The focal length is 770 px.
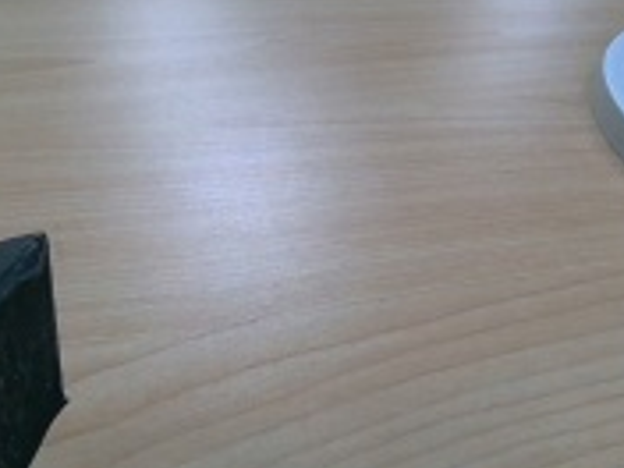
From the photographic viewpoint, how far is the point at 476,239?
0.219m

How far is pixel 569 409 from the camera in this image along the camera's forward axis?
0.561ft

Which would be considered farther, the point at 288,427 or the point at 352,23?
the point at 352,23

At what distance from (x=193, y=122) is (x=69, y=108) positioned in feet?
0.136

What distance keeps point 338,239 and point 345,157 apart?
0.043 metres

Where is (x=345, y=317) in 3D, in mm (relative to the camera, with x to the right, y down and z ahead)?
(8, 20, 188)

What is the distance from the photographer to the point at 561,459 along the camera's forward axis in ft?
0.525

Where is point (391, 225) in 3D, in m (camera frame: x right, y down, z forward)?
(0.022, -0.002, 0.220)

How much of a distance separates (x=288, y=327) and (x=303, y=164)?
2.86 inches

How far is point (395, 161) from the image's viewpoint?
24.7cm

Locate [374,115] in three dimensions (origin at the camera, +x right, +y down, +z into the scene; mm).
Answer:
(21, -41, 272)

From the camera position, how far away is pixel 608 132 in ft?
0.901

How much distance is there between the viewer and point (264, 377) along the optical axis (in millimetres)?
169

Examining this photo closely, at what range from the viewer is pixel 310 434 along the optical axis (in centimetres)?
15.8

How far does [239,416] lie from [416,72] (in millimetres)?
182

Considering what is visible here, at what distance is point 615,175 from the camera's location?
0.255 m

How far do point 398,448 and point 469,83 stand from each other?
17.9 cm

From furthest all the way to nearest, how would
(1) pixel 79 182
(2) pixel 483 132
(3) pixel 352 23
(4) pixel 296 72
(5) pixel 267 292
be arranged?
(3) pixel 352 23 > (4) pixel 296 72 > (2) pixel 483 132 > (1) pixel 79 182 > (5) pixel 267 292

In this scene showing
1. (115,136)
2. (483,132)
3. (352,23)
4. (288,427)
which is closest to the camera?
(288,427)

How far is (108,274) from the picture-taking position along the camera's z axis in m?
0.190

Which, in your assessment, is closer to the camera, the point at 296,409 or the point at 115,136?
the point at 296,409

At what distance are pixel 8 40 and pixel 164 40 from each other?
0.059m

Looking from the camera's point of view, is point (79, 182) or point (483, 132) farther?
point (483, 132)
